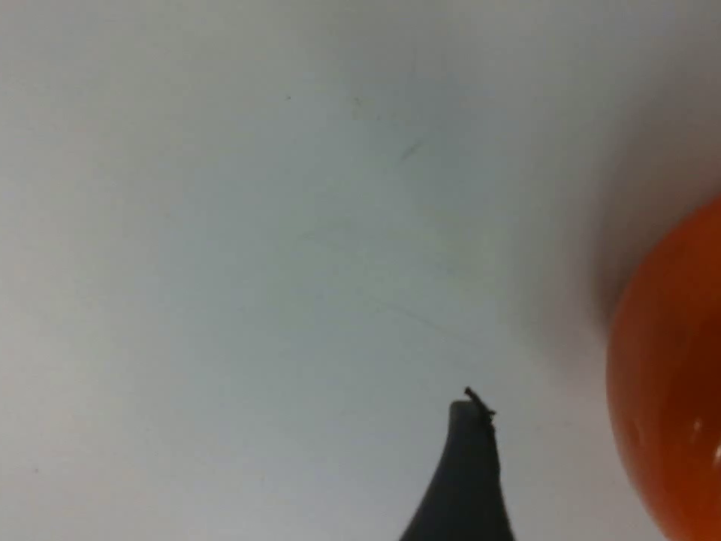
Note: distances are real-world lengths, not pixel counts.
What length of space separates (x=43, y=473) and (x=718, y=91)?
16.8 cm

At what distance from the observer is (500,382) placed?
0.158 m

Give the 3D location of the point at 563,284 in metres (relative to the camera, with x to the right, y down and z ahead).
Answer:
(0.046, 0.003, 0.151)

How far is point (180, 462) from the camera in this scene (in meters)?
0.157

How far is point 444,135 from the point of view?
13.8 cm

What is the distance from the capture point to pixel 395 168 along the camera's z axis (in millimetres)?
139

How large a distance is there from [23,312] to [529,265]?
0.349 feet

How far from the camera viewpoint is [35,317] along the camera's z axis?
0.143 meters

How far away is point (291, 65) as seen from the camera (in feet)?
0.431

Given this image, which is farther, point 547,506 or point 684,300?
point 547,506

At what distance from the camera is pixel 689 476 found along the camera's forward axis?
0.387 ft

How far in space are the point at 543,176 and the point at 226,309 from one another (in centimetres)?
7.3

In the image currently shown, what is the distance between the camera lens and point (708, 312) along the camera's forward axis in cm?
11.5

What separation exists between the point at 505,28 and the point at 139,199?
0.079 metres

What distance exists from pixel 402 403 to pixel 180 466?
52 millimetres

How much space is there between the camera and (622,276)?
15.1 cm

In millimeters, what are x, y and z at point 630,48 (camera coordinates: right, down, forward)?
(55, -45, 135)

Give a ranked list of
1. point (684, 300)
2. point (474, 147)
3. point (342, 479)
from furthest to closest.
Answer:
point (342, 479) > point (474, 147) > point (684, 300)

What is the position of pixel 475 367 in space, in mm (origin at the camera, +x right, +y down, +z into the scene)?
(27, 23, 156)

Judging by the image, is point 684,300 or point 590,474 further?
point 590,474

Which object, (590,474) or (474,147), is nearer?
(474,147)

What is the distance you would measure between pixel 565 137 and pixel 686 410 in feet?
0.195

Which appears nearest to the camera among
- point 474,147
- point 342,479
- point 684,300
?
point 684,300
